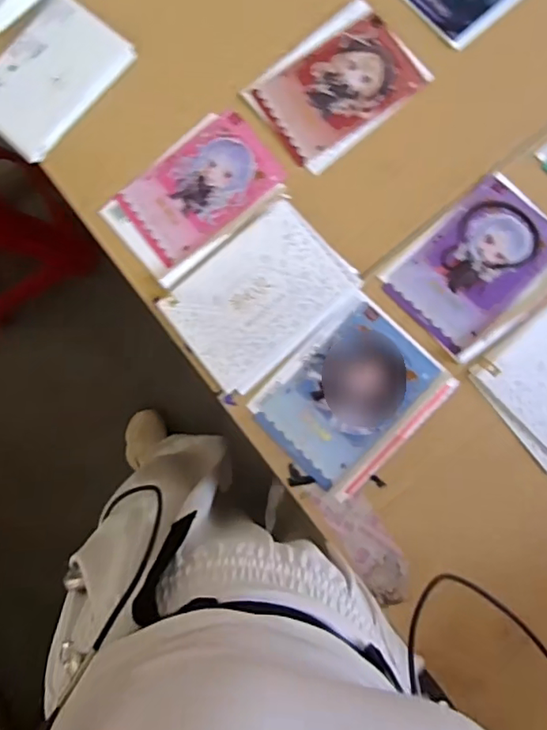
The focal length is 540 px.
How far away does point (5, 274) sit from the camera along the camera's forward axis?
4.306 ft

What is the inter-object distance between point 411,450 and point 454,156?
1.070 feet

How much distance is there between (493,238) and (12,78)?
0.588m

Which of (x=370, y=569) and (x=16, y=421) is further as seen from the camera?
(x=16, y=421)

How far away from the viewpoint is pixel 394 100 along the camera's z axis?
582 mm

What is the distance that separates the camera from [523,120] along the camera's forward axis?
22.35 inches

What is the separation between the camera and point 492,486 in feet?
1.936

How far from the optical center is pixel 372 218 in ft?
1.912

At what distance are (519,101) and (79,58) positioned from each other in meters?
0.511

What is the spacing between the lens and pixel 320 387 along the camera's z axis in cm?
59.0

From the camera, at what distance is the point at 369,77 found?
1.899 feet

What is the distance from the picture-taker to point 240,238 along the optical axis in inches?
22.61

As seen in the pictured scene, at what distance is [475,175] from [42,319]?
1.177 metres

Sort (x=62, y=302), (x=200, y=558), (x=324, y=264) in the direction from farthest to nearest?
(x=62, y=302) > (x=324, y=264) > (x=200, y=558)

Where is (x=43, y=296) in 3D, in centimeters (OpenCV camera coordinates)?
(-60.3, -18.8, 138.9)

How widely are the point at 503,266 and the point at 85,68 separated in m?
0.532

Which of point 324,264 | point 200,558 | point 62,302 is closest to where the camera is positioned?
point 200,558

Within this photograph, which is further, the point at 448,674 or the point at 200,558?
the point at 448,674

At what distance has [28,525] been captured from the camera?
4.740 ft

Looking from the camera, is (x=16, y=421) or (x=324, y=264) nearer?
(x=324, y=264)

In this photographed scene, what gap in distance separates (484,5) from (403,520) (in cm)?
58.3

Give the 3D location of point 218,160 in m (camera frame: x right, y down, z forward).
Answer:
(-0.063, -0.237, 0.593)

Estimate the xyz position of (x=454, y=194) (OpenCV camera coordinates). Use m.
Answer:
(0.199, -0.189, 0.578)
